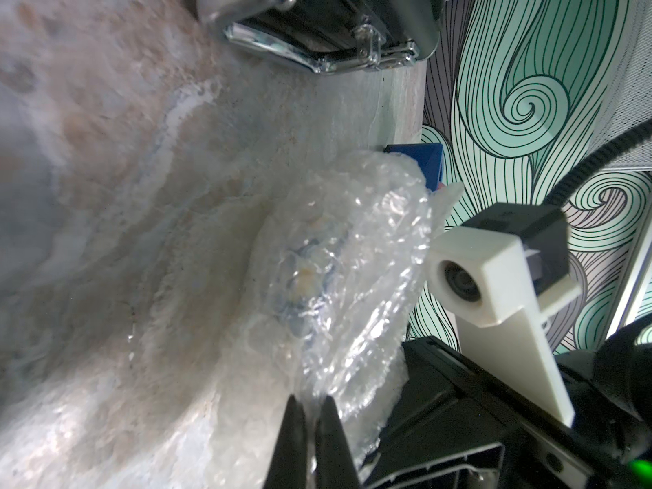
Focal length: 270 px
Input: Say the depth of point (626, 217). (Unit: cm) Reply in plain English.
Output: The camera sees point (626, 217) at a depth of 56.7 centimetres.
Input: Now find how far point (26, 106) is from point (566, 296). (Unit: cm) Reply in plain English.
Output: In the real scene, point (566, 296) and point (26, 106) are separated by 18.5 centimetres, point to point.
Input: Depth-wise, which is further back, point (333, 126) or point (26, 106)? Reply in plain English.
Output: Comparing point (26, 106) and point (333, 126), the more distant object is point (333, 126).
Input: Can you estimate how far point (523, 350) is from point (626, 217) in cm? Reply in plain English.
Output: Taking depth into account, point (626, 217) and point (523, 350) are 66.9 centimetres apart.
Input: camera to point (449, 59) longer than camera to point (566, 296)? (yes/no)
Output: yes
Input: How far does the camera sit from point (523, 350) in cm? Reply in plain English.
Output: Looking through the camera, point (523, 350) is about 12.1 centimetres away.
